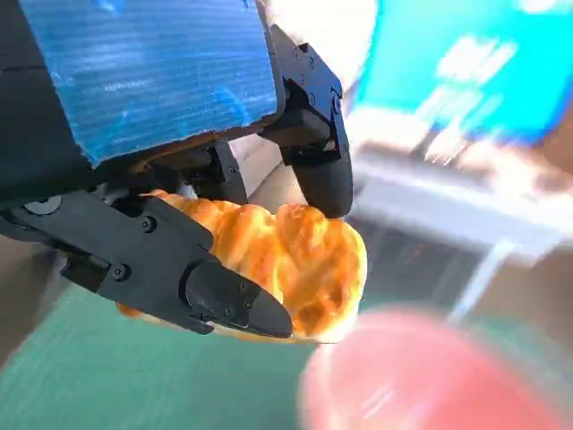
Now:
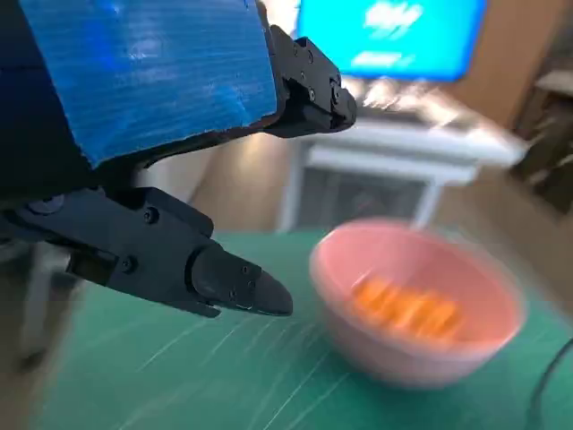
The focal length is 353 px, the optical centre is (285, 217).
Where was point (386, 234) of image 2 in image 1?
[424, 332]
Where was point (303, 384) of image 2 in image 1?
out of view
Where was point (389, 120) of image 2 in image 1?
[452, 172]
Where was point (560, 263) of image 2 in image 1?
out of view
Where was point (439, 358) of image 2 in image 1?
out of view
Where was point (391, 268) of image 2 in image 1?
[425, 381]
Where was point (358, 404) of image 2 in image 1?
out of view
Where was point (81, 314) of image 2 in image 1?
[12, 367]
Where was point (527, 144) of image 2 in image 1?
out of view
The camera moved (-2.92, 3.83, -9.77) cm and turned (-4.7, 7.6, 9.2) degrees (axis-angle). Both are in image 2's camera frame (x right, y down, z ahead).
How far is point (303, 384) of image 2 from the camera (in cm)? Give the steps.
In image 1: out of view, so can't triangulate
Depth by eye: about 33.5 cm
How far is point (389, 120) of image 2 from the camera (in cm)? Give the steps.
In image 1: (452, 172)
Lens distortion: small
With the camera's turn undone = (452, 172) rotated by (4.7, -7.6, -9.2) degrees = (389, 124)
Disparity in y = 124 - 120 = 4 px, too small to triangulate
Depth by eye: about 118.5 cm
